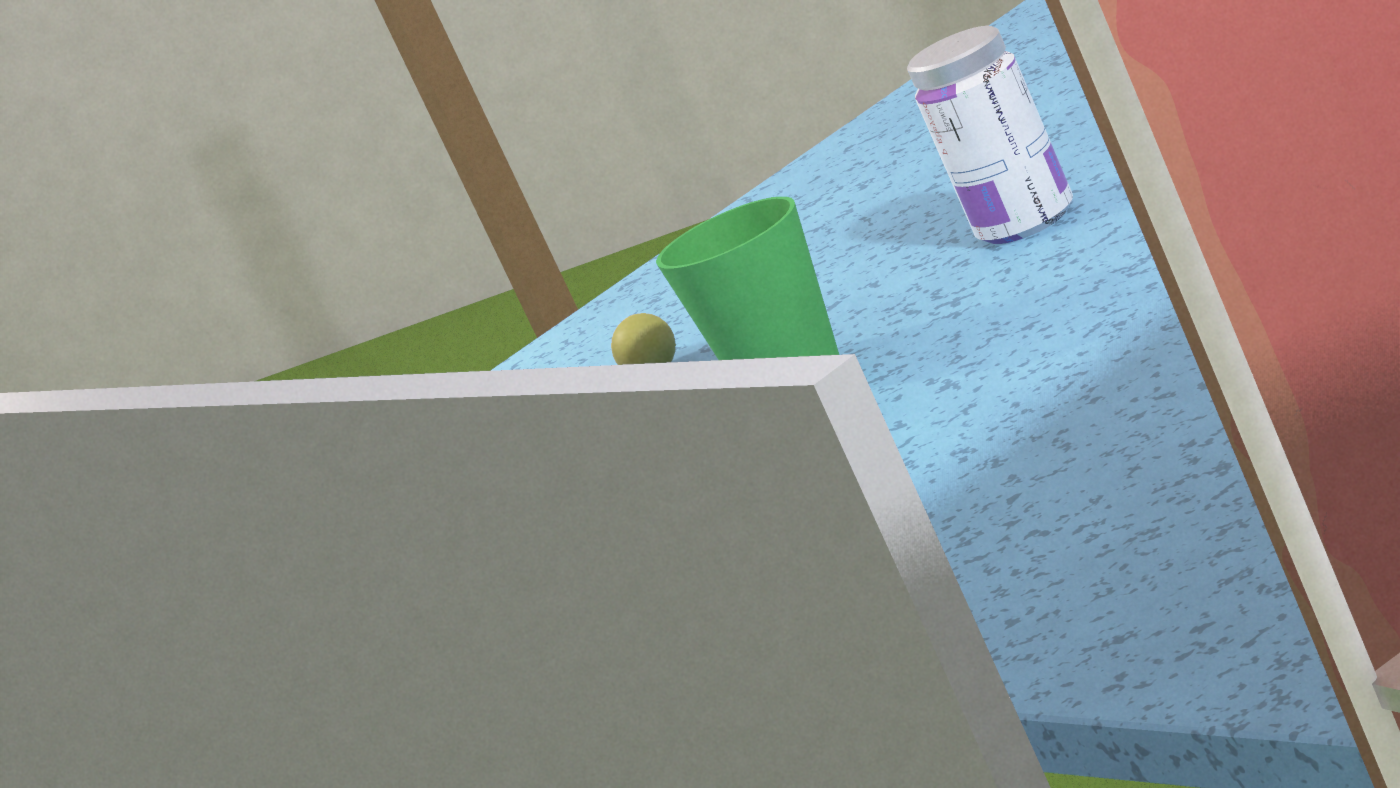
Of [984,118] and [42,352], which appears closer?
[984,118]

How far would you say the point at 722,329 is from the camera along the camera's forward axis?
1928mm

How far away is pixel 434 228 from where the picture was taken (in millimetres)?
5066

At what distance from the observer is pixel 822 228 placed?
7.320ft

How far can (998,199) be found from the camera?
201.3 cm

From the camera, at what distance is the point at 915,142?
2.327m

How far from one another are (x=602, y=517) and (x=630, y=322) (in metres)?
0.864

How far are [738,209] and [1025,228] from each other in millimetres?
176

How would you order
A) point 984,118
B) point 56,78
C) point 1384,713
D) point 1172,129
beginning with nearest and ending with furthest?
point 1384,713
point 1172,129
point 984,118
point 56,78

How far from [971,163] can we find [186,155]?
10.642ft

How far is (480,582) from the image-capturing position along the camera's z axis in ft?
4.283

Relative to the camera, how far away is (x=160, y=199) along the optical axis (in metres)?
5.147

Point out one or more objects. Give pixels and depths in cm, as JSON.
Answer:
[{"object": "cup", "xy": [751, 283], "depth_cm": 191.0}, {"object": "ball", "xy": [643, 340], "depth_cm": 206.8}]

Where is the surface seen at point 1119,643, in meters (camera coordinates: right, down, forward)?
(0.179, 0.107, 1.450)

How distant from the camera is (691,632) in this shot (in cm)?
121.4

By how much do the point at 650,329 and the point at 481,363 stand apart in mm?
2719

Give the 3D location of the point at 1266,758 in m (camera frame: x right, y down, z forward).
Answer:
(0.221, 0.142, 1.323)

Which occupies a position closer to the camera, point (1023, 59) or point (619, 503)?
point (619, 503)
